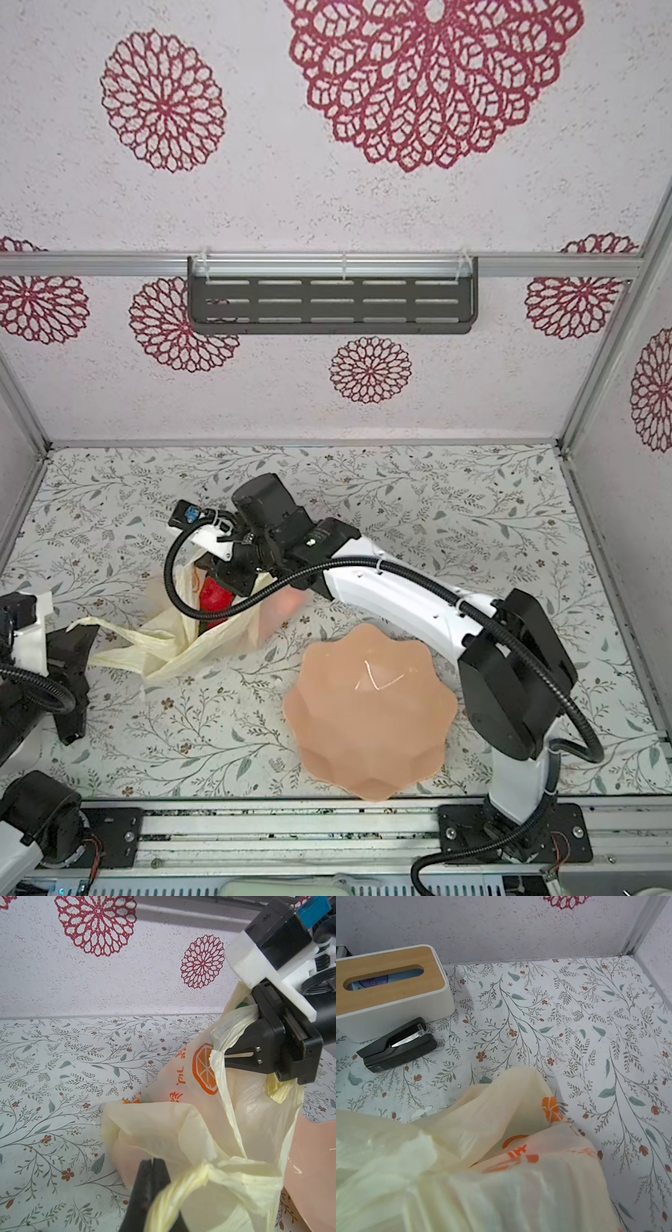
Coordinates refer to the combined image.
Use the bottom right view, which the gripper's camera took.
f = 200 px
- Is the tissue box located at x=383, y=982 rightward of where the gripper currently is?
- no
- Give me the range from the camera to the tissue box located at x=383, y=982. I need it in cm.
- Looks like 33.2 cm.
- In which lateral direction, left or right, does the black stapler located at x=397, y=1045 sit relative to the gripper?
- The black stapler located at x=397, y=1045? left.
- Going 30 cm along the direction the fingers point: short of the black stapler located at x=397, y=1045 still?
- no
